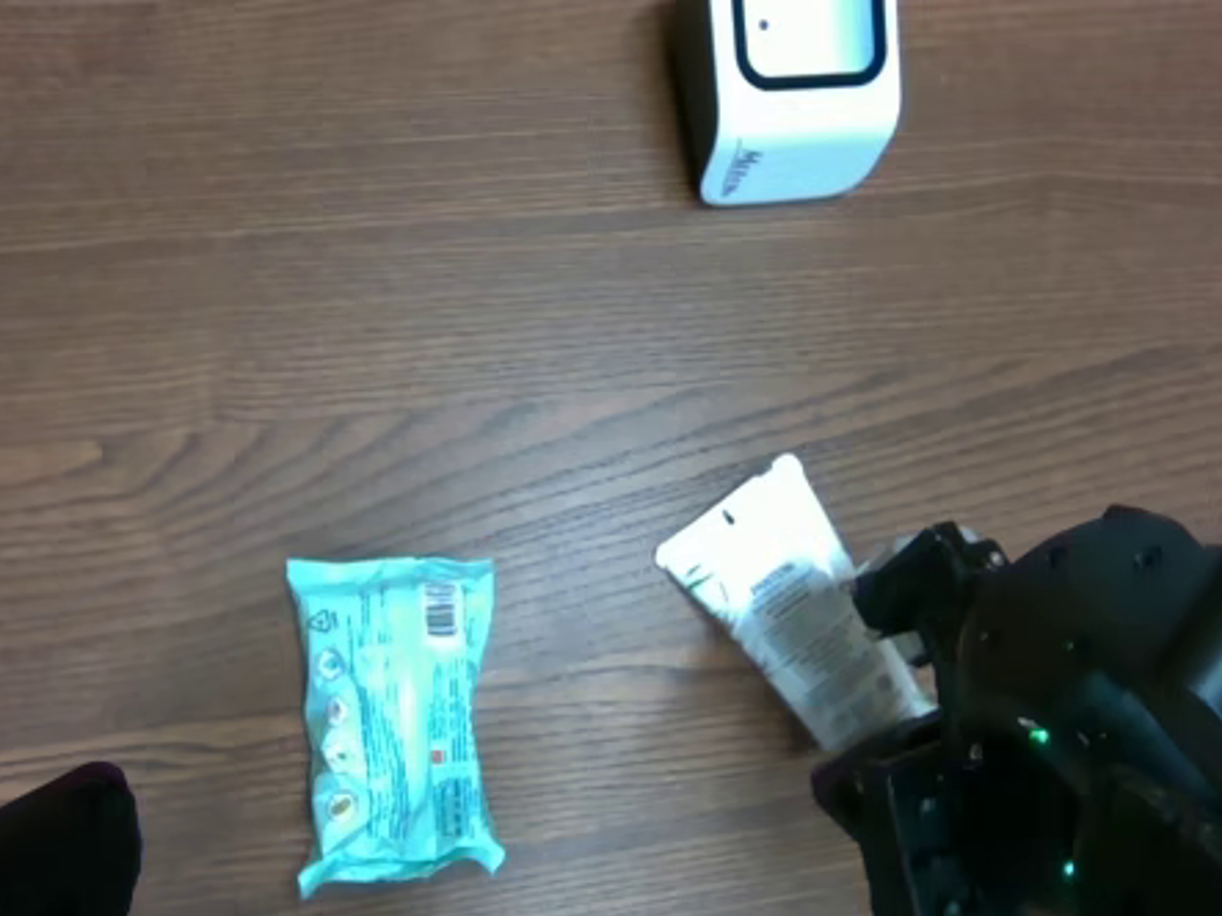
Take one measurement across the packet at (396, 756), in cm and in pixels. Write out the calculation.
True size ≈ 12.6 cm
Endpoints: (390, 560), (401, 877)
Size in pixels = √((401 - 390)² + (877 - 560)²) = 317 px
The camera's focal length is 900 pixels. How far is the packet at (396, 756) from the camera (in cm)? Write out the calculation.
Distance = focal length · true size / size in pixels = 900 · 12.6 / 317 = 35.8 cm
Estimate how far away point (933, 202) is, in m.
0.472
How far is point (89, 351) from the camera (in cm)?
38.3
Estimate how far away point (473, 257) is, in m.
0.421
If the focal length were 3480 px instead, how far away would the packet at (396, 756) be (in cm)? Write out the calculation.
Distance = focal length · true size / size in pixels = 3480 · 12.6 / 317 = 138.3 cm
